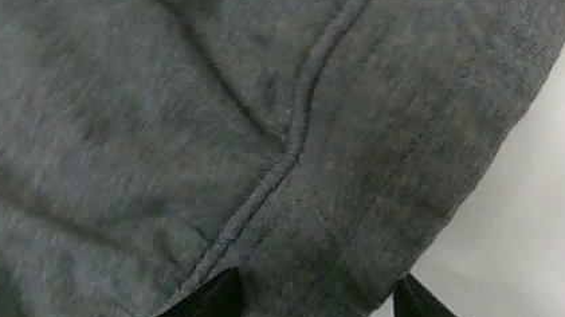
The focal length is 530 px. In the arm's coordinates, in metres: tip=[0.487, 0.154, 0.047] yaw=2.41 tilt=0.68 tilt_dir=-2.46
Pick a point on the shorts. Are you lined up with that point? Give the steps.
Shorts: at (98, 97)
Spot straight below the gripper: (316, 281)
Offset right in the image ≈ -0.061 m
Offset up in the image ≈ 0.051 m
Image right, in the arm's axes = (cos(yaw), sin(yaw)) = (cos(2.41), sin(2.41)) = (-0.744, 0.668)
Image up, in the arm's axes = (-sin(yaw), cos(yaw)) = (-0.668, -0.744)
Move = offset right × image right + offset up × image up = -0.061 × (-0.744, 0.668) + 0.051 × (-0.668, -0.744) = (0.011, -0.079) m
New position = tip + move = (0.487, 0.154) + (0.011, -0.079) = (0.498, 0.075) m
Distance to move = √(0.011² + (-0.079)²) = 0.080 m
Lined up (within 0.02 m)? 0.080 ≥ 0.02, so no
